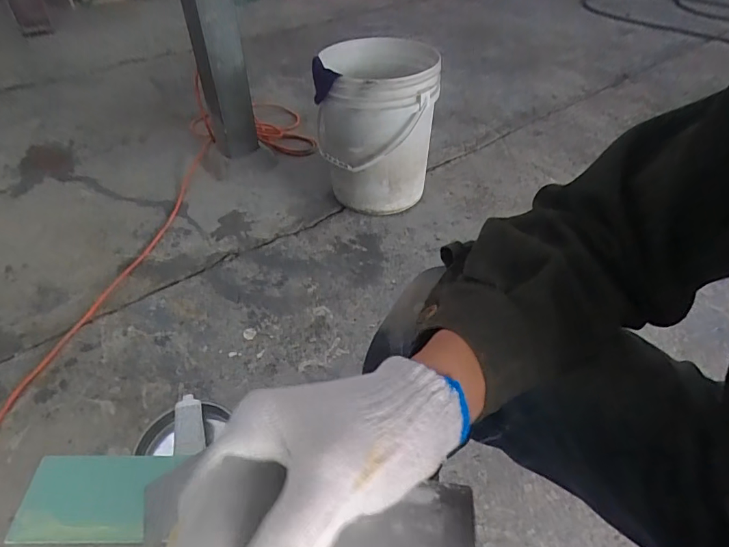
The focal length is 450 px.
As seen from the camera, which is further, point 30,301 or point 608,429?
point 30,301

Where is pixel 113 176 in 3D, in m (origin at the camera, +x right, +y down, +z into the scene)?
(-0.752, -0.290, 1.344)

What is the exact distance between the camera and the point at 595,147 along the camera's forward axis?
151.8cm

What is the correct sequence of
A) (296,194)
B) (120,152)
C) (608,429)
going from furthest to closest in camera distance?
(120,152) > (296,194) > (608,429)

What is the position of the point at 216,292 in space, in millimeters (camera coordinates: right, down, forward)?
(-336, 44, 1017)

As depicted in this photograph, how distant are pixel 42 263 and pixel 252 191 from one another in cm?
54.5

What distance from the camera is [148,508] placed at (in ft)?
1.84

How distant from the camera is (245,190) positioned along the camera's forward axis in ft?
4.31

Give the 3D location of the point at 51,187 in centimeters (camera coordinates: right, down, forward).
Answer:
(-90.1, -24.7, 129.0)

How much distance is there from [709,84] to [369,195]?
169.0 centimetres

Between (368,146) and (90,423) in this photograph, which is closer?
(90,423)

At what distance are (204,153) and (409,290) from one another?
1.19 meters

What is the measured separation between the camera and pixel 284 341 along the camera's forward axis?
924 mm

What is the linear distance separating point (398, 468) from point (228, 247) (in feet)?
3.36

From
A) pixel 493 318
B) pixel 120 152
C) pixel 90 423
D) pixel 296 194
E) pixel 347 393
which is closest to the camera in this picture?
pixel 347 393

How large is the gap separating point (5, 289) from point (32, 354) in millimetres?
229

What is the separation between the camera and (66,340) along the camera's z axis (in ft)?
2.98

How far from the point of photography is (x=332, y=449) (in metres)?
0.17

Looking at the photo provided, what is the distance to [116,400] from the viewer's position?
2.740ft

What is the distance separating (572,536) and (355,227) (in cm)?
80.3

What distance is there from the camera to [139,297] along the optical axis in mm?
1013

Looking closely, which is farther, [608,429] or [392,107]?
[392,107]

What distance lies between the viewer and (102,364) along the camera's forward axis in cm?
87.9
